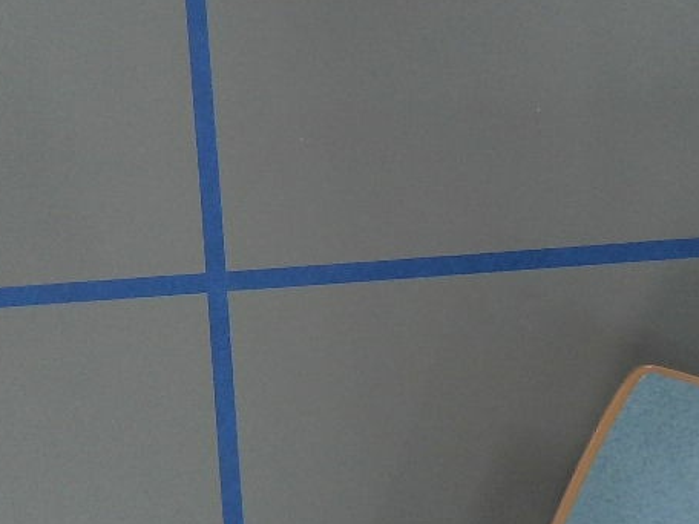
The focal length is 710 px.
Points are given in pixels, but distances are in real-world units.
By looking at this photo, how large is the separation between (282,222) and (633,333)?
18.7cm

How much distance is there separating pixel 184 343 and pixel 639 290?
0.763 feet

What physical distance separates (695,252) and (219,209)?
0.24 m

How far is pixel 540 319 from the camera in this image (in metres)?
0.36

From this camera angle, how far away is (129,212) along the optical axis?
361mm

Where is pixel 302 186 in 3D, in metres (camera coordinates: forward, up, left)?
(0.360, 0.038, 0.024)

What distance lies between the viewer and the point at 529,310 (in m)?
0.36

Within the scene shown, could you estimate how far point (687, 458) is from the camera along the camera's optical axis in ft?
1.00

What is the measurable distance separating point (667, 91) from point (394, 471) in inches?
9.37

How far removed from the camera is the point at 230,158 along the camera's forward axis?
360 mm

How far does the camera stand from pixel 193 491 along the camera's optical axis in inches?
14.23

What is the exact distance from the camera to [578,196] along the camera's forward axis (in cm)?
35.9

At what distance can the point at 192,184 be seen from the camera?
1.183 ft

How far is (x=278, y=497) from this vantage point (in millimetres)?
361

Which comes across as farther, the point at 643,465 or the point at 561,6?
the point at 561,6

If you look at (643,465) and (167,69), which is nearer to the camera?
(643,465)

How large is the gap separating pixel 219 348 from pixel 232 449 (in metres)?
0.05

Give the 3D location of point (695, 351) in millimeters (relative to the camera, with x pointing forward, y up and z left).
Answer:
(358, -46, -176)

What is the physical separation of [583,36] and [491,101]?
0.189 ft

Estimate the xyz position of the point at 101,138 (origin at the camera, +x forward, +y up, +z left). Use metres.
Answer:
(0.361, 0.062, 0.124)
